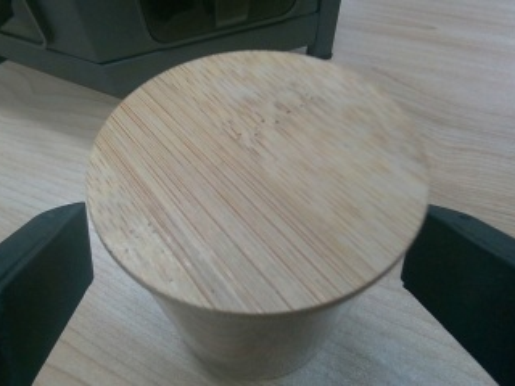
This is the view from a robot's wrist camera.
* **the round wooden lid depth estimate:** 2.7 inches.
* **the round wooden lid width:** 2.5 inches.
